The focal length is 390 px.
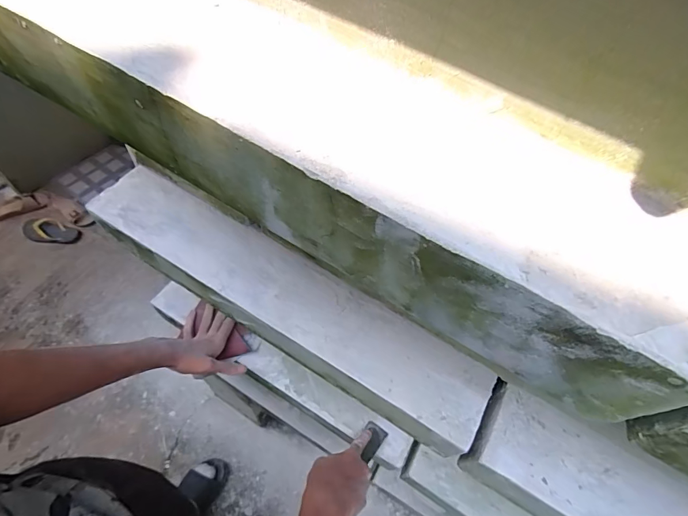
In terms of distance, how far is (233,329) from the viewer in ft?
2.26

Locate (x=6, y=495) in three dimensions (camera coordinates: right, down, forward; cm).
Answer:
(-26.0, 18.3, 29.9)

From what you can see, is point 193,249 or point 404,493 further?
point 404,493

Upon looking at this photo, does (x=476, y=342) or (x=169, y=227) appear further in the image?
(x=169, y=227)

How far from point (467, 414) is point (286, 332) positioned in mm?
213

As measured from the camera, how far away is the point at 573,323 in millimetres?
167

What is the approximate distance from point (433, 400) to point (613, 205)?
27.8cm

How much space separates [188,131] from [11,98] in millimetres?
1621

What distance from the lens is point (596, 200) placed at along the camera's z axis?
209 mm

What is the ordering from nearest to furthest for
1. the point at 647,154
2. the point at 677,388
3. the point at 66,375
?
the point at 677,388, the point at 647,154, the point at 66,375

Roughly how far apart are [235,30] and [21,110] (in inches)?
64.22

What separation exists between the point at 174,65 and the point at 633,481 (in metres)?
0.54

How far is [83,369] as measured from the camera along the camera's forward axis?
0.47 metres

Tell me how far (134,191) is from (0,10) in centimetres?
29.0

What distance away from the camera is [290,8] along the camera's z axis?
237mm

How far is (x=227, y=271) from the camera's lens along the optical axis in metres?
0.46

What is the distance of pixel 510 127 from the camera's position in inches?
8.50

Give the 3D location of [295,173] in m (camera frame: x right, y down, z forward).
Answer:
(-0.024, -0.043, 0.196)

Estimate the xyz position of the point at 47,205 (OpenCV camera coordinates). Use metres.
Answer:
(-1.327, -0.233, 1.740)

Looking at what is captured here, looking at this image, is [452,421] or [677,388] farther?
[452,421]

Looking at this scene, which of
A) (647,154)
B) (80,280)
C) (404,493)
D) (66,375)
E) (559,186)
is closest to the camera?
(647,154)

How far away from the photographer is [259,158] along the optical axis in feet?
0.67

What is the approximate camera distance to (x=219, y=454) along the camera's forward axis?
4.377 feet
